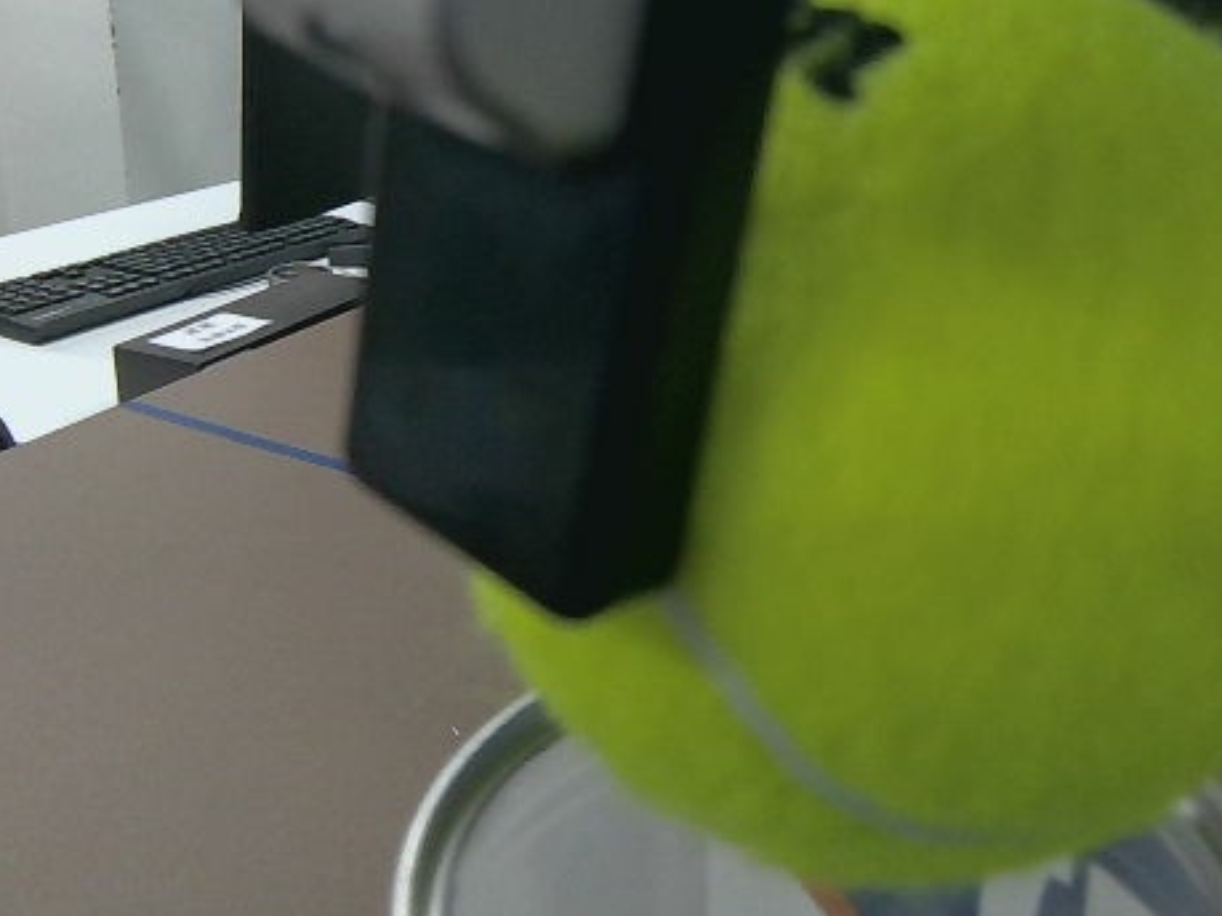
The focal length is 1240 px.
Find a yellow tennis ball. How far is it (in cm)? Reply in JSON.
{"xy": [1044, 483], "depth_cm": 7.5}
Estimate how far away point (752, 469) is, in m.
0.075
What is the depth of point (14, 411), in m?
0.931
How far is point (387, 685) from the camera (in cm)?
47.7
